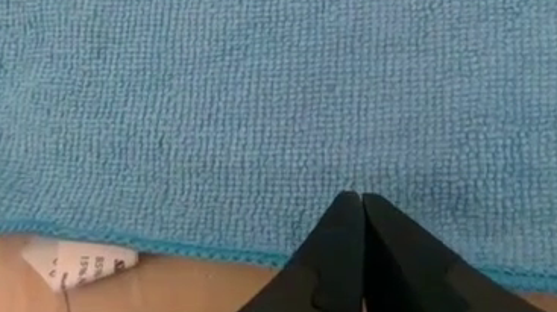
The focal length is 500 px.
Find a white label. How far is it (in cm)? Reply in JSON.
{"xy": [79, 258], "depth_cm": 12.7}
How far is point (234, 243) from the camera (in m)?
0.121
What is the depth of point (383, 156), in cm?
11.8
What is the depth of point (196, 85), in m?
0.130
